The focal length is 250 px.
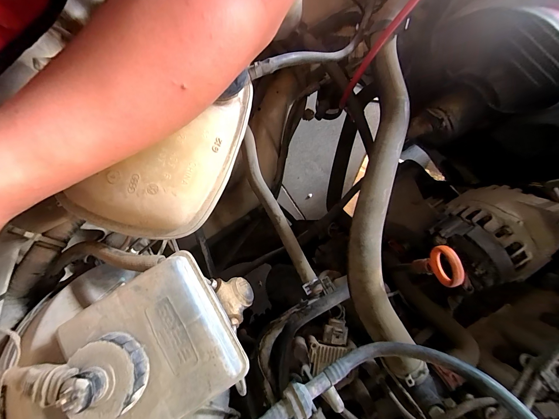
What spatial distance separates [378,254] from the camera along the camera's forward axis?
0.303 m

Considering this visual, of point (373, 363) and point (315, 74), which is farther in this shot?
point (315, 74)

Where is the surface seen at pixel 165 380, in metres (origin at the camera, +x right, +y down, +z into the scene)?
(-0.077, 0.116, 0.170)

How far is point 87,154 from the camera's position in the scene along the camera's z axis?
0.164 m

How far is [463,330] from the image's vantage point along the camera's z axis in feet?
1.110

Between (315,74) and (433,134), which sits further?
(315,74)

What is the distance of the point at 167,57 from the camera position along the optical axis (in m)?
0.153

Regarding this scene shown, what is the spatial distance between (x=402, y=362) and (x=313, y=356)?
125 millimetres

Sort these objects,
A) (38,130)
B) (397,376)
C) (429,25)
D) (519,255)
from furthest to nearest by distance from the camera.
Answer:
(429,25) > (519,255) > (397,376) > (38,130)

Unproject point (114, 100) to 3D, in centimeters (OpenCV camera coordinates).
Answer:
(-10.2, -6.7, 15.4)

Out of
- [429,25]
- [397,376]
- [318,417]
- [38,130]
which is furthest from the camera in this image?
[429,25]

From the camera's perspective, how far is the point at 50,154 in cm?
15.2

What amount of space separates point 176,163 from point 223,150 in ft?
0.153

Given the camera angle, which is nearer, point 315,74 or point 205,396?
point 205,396

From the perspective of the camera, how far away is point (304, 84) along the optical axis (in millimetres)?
583

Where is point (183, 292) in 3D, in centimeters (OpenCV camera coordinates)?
(-7.0, 6.0, 18.2)

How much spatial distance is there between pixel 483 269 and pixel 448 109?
265 millimetres

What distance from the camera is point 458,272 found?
0.228 metres

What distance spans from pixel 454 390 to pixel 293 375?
0.658 ft

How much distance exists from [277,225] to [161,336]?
0.785 feet

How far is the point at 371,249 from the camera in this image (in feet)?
0.989

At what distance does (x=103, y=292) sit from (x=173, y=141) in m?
0.174

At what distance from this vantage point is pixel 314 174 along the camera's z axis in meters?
1.097
